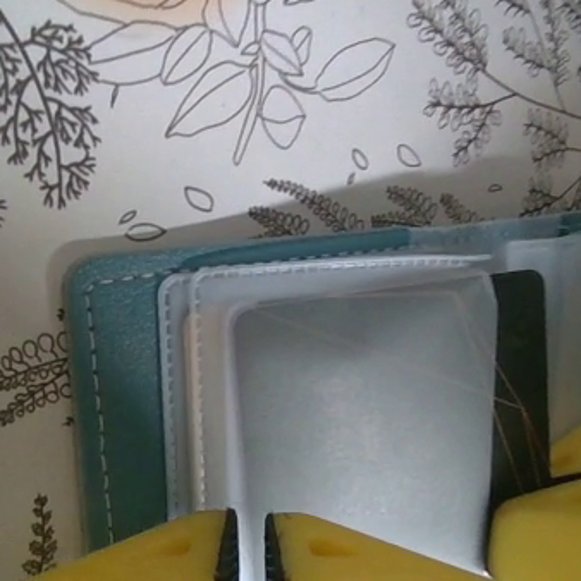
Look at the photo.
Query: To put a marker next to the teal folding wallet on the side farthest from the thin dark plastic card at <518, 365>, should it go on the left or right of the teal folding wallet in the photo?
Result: left
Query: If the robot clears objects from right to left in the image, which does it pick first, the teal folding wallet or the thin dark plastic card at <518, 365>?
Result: the thin dark plastic card
